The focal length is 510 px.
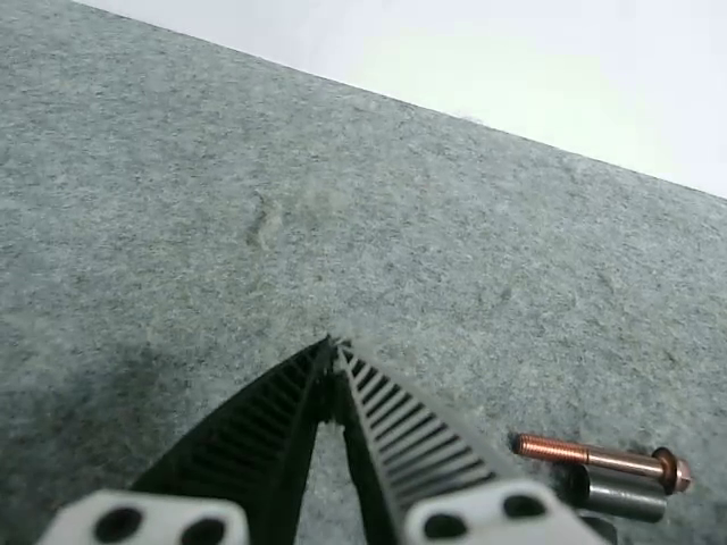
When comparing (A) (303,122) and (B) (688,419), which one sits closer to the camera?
(B) (688,419)

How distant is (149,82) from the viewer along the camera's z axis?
367 millimetres

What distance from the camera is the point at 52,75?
0.348 meters

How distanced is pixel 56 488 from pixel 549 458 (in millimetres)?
189

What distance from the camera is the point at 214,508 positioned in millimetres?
72

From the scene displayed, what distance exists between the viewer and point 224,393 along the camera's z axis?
0.695 ft

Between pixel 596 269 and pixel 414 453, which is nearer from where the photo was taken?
pixel 414 453

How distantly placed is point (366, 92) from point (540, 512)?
40.2 cm

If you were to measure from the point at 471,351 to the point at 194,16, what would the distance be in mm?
359

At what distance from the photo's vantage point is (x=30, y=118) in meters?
0.311

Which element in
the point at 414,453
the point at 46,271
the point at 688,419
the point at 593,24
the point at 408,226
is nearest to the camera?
the point at 414,453

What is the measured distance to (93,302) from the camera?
229 millimetres

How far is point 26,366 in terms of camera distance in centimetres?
20.2

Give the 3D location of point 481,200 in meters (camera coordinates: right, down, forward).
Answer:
(0.081, -0.051, 0.354)

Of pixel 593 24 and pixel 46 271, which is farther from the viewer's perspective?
pixel 593 24

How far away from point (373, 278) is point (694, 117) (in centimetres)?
30.9

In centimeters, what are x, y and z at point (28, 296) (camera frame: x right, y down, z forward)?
(-14.6, 1.0, 22.5)

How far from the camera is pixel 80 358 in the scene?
0.210 m

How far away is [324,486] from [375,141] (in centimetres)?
25.7

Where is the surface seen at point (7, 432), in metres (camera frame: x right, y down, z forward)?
(-0.128, 0.057, 0.184)

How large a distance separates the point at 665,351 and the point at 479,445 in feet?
0.811

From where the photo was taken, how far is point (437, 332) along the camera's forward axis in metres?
0.260

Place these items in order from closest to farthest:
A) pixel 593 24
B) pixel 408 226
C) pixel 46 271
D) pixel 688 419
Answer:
pixel 46 271 → pixel 688 419 → pixel 408 226 → pixel 593 24
